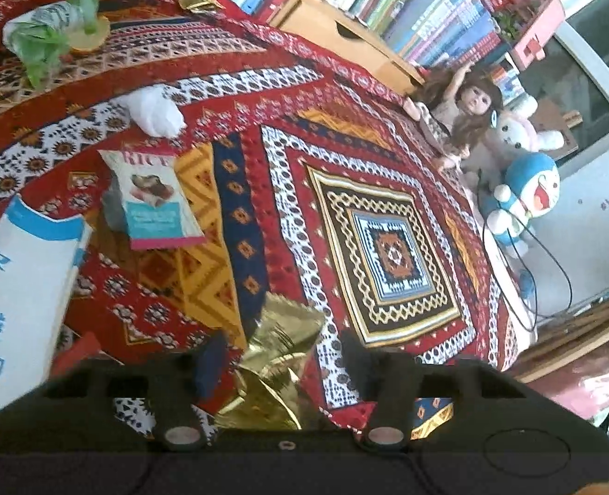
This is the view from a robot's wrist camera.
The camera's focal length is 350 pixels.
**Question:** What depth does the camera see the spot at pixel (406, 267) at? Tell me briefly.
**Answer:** 39.7cm from the camera.

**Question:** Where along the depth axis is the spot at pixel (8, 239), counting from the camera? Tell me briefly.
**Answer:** Roughly 13.8cm.

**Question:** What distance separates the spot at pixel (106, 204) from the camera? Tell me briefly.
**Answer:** About 19.2cm.

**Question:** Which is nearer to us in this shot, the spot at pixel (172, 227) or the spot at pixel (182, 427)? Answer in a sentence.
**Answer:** The spot at pixel (182, 427) sits closer.

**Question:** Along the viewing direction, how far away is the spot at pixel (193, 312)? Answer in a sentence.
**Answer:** It's roughly 20.2cm from the lens.

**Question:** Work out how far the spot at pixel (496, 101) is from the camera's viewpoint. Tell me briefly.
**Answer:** About 66.0cm from the camera.

